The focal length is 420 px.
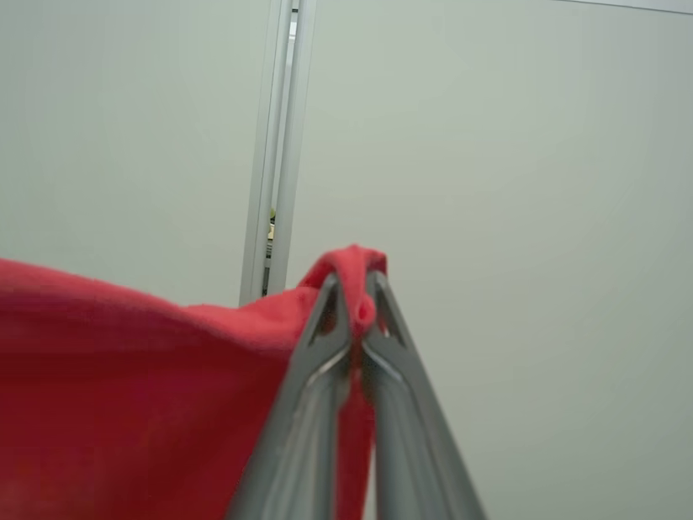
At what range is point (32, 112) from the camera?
2.536ft

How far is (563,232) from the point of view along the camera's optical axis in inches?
27.55

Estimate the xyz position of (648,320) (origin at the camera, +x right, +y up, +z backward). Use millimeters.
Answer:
(524, -104, -686)

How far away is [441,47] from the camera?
2.363ft

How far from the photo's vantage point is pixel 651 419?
684 millimetres

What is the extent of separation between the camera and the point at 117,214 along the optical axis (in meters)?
0.760

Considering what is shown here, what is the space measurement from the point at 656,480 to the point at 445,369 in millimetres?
418

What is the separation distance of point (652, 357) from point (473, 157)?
1.528 feet

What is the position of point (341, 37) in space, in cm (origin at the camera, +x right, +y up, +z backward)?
(-0.8, 40.1, -73.7)

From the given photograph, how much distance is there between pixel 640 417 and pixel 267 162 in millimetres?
794

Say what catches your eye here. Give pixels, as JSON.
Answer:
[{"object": "garment", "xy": [34, 400]}]

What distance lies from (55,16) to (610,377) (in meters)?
1.209

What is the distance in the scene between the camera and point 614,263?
0.692 metres

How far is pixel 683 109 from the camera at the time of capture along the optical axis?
67.7cm

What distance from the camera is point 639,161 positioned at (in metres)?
0.686
